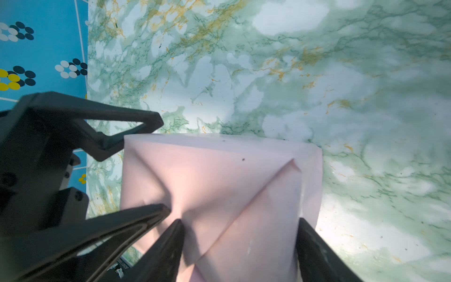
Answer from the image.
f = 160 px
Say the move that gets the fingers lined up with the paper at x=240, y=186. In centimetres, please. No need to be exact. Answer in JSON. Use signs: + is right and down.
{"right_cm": 0, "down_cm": -4}
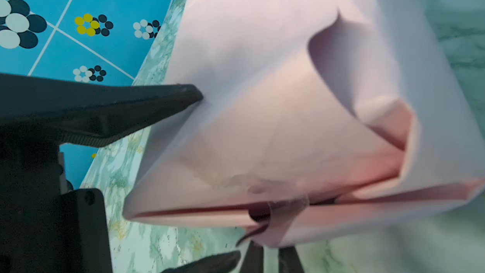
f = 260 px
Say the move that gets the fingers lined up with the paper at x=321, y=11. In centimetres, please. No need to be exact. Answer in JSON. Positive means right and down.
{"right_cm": 2, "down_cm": -8}
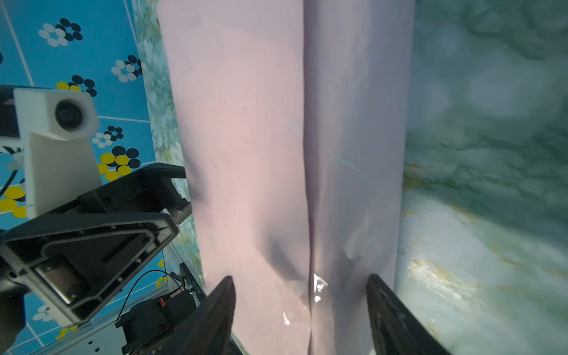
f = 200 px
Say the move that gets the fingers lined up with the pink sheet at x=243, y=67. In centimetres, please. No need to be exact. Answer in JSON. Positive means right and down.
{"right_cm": -2, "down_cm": -9}
